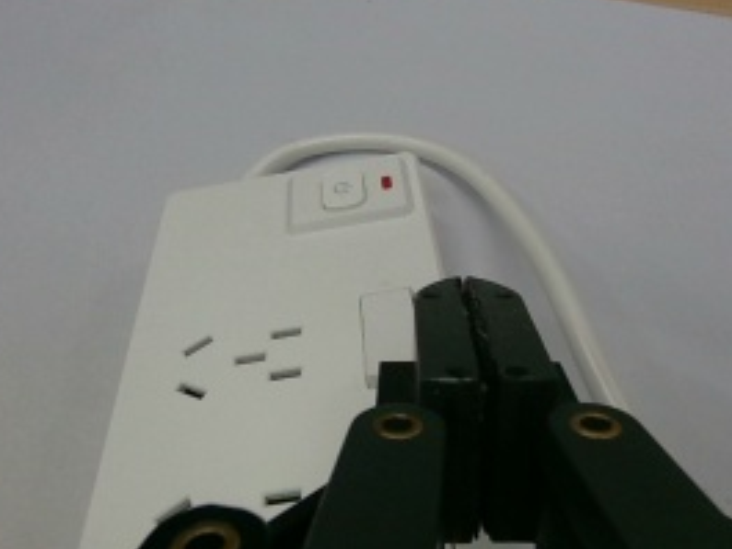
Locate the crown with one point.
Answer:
Not in this picture
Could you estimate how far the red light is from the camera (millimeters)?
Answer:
~187 mm
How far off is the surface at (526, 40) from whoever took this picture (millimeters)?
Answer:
~292 mm
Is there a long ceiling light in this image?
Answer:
Nope
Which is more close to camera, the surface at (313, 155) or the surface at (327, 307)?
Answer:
The surface at (327, 307)
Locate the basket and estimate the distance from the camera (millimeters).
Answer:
No basket in this image
